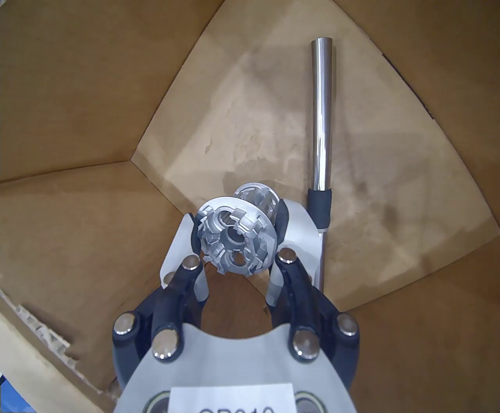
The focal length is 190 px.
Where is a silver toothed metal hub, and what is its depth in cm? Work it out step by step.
Pixel: (238, 247)
Endpoints: (199, 226), (275, 230)
Apparent span = √((275 − 199)² + (230 − 226)²) = 76 px
Actual span ≈ 4.5 cm
Depth = focal length × actual span ÷ apparent span = 190 × 4.5 ÷ 76 = 11.2 cm
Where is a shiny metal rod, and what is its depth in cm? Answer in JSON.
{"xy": [322, 47], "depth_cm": 12.4}
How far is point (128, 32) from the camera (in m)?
0.104
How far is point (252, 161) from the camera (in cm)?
17.9
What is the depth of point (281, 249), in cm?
8.6
